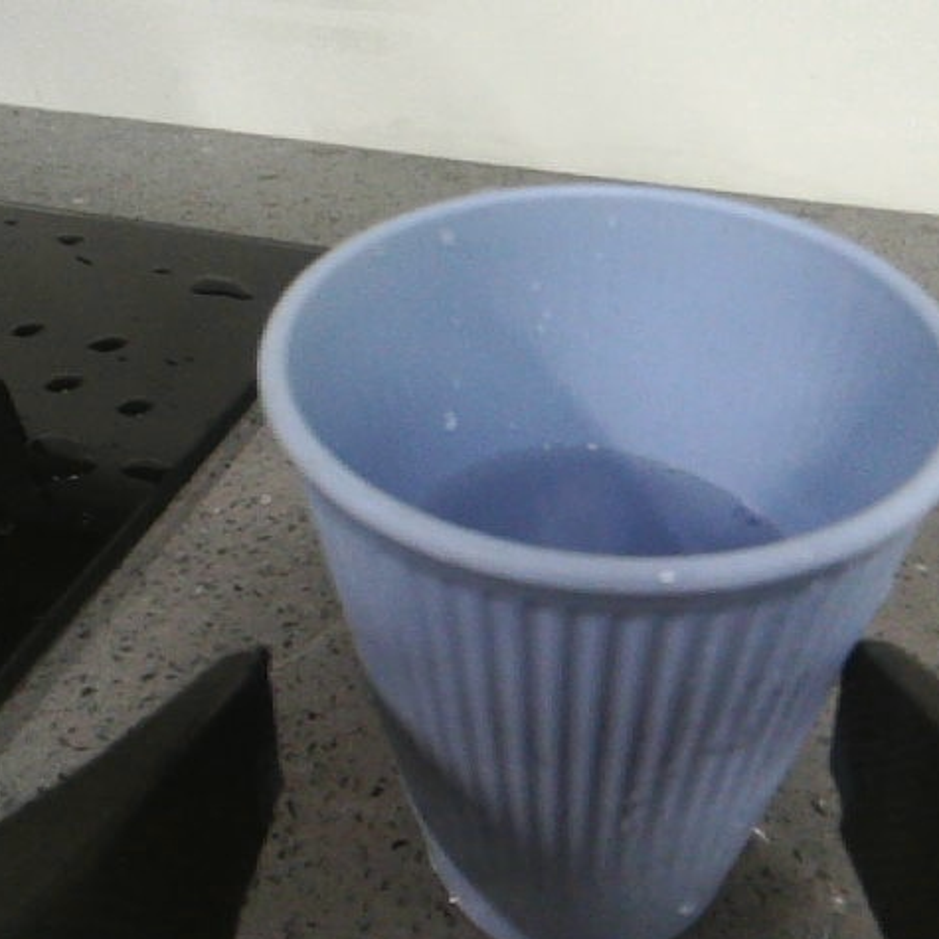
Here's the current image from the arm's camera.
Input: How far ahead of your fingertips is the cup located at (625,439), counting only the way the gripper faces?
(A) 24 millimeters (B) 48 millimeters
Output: B
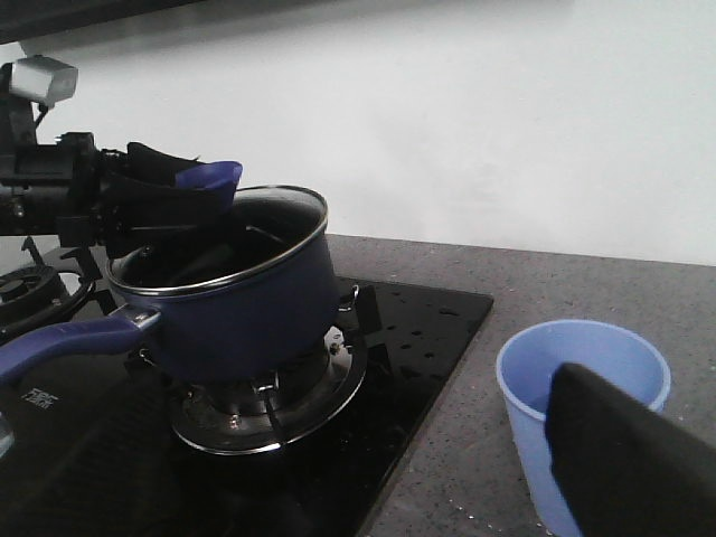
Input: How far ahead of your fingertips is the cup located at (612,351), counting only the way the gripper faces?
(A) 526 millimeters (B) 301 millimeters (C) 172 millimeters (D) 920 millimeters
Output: C
